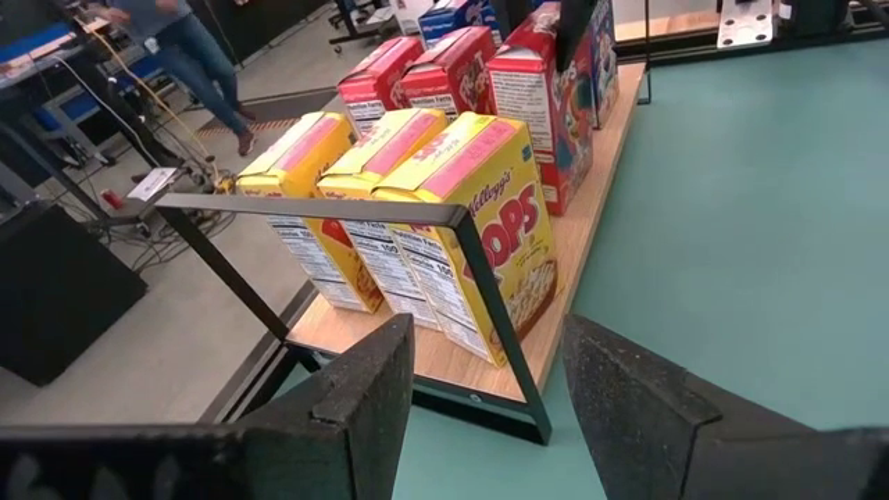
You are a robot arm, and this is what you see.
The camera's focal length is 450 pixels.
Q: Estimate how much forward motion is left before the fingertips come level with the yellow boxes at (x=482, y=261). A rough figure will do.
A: 0.06 m
